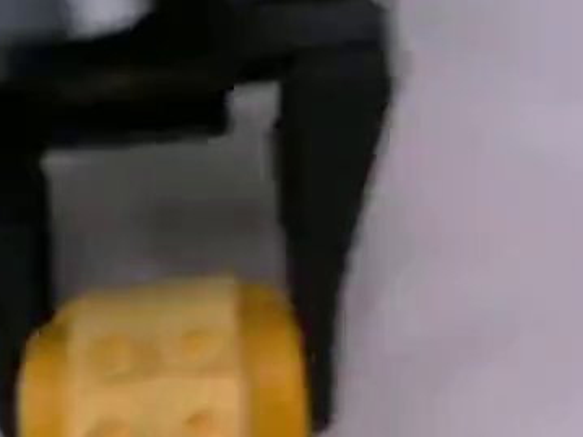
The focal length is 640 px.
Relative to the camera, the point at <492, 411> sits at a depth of 15.8cm.
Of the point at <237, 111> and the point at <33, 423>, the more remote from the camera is the point at <237, 111>.
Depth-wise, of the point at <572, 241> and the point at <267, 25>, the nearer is the point at <267, 25>.
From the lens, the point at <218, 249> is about 18.3cm away.
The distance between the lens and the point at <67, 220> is 18.7cm.
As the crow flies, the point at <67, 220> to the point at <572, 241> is 14.9cm.
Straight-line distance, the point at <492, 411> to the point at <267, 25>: 10.8cm.
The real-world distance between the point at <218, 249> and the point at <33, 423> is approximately 7.6cm.
